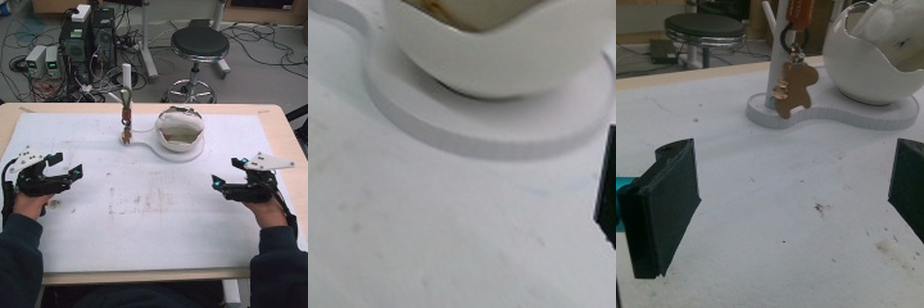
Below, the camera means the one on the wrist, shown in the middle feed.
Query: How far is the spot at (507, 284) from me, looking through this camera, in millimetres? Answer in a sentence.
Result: The range from the camera to the spot at (507, 284) is 201 millimetres.
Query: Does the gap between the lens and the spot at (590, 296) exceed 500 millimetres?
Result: Nope
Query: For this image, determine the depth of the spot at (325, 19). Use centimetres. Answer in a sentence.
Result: The estimated depth of the spot at (325, 19) from the camera is 34.5 centimetres.
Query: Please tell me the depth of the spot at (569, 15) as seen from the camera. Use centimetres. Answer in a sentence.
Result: The spot at (569, 15) sits 21.1 centimetres from the camera.
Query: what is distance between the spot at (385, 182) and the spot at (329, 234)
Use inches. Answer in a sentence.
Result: Taking depth into account, the spot at (385, 182) and the spot at (329, 234) are 1.7 inches apart.
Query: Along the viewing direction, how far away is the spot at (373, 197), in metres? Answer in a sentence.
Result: Looking through the camera, the spot at (373, 197) is about 0.225 metres away.
